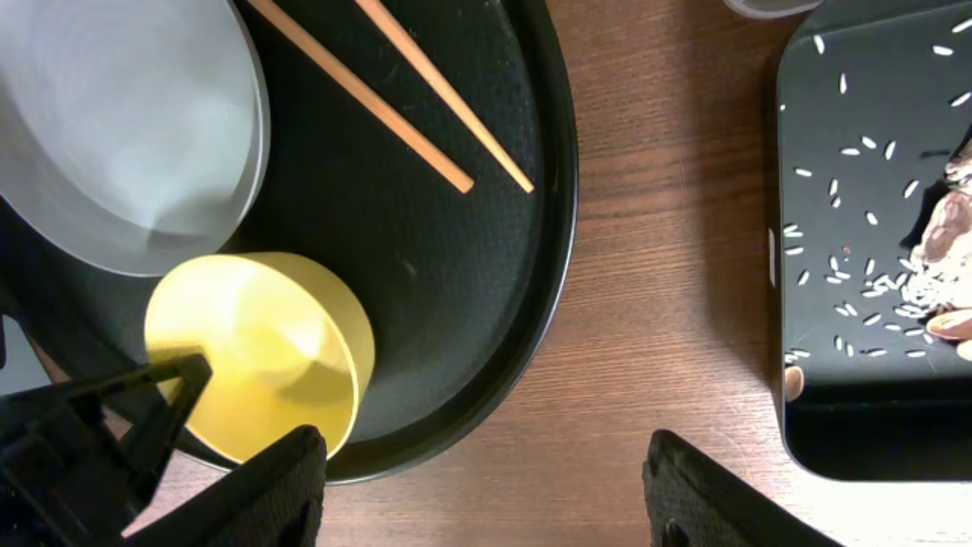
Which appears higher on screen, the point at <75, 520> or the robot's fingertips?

The robot's fingertips

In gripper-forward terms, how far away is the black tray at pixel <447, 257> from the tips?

Approximately 160 millimetres

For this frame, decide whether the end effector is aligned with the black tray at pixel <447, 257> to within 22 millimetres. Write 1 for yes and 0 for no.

0

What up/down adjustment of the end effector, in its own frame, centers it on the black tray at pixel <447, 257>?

26 millimetres down

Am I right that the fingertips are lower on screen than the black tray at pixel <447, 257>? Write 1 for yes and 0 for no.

1

